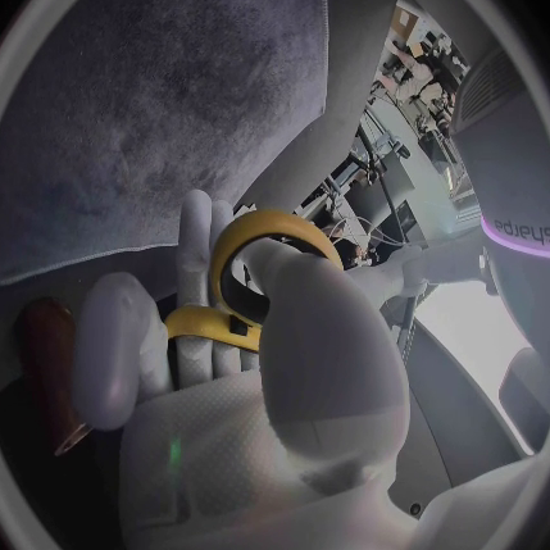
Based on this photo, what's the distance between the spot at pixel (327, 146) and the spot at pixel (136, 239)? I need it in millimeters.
441 mm.

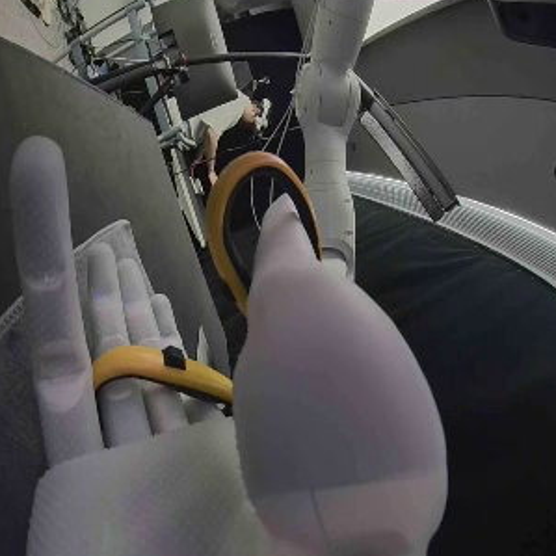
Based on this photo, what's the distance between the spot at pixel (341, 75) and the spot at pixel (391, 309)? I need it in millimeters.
1195 mm.

